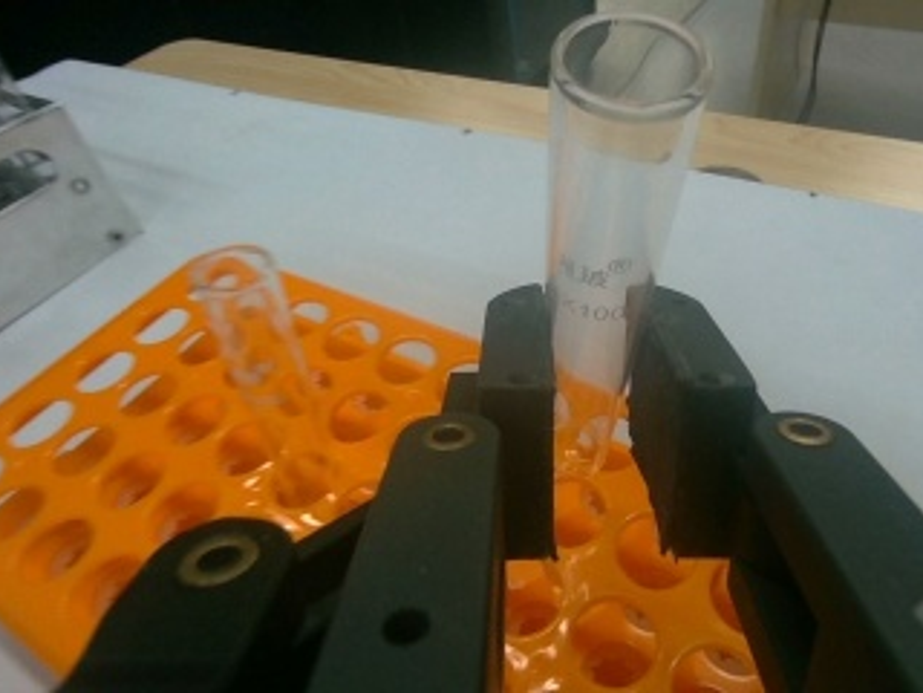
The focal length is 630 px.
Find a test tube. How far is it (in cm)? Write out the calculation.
Pixel: (232, 272)
Edge pixels: (242, 395), (305, 374)
Span in pixels = √((305 - 242)² + (395 - 374)²) = 66 px
True span ≈ 1.4 cm
Depth = focal length · true span / span in pixels = 630 · 1.4 / 66 = 13.4 cm
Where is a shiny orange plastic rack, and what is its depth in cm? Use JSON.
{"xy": [119, 454], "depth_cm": 17.6}
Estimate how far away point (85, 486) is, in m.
0.170
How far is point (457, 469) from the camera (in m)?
0.067
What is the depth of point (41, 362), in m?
0.277
